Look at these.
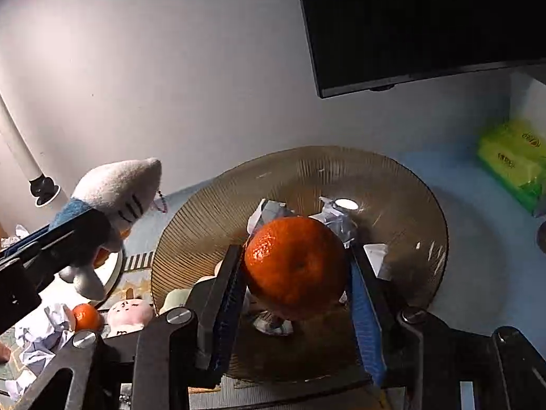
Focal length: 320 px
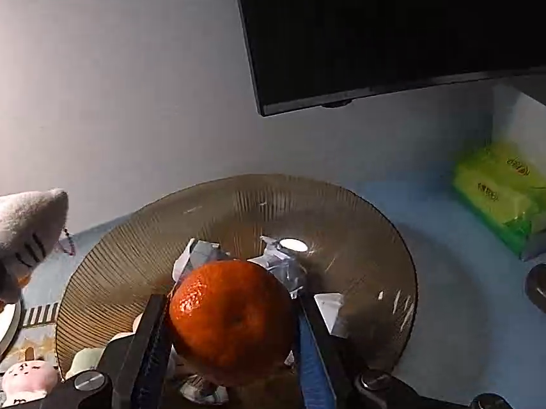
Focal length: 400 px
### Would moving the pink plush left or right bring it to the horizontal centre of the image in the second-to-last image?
right

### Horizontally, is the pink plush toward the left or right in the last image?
left

